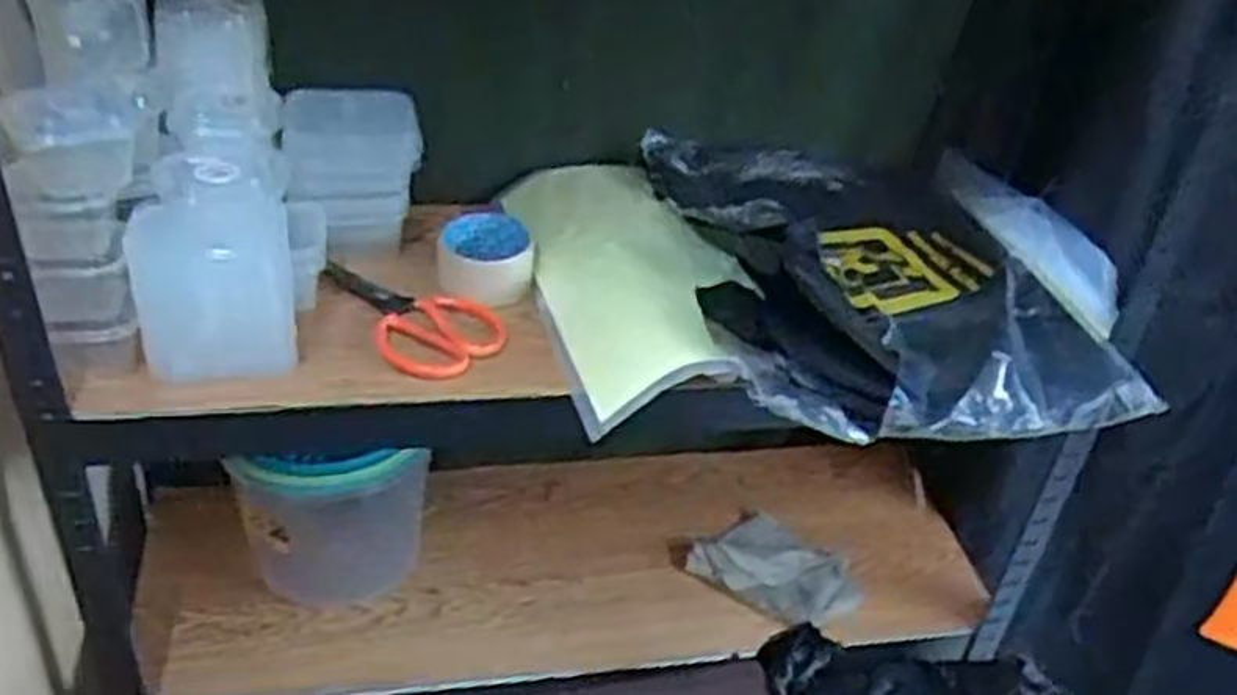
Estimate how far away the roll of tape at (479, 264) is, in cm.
97.8
